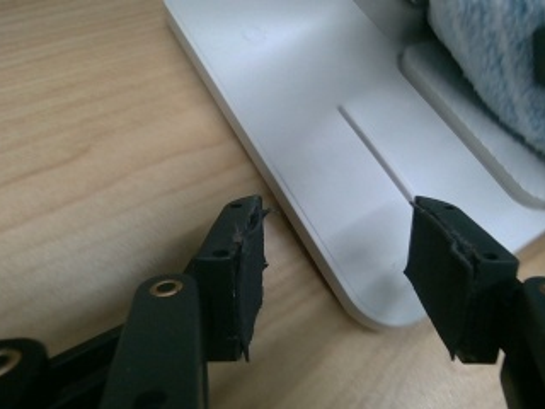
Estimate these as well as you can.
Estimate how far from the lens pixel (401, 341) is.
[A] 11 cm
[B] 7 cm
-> [A]
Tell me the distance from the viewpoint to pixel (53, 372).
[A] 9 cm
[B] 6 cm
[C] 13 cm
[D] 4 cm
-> [B]
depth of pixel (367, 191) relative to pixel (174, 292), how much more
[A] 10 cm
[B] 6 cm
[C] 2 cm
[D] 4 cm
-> [B]
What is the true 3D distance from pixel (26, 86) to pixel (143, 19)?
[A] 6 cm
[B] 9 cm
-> [A]
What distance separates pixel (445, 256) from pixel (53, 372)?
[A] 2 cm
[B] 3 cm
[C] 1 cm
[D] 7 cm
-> [D]
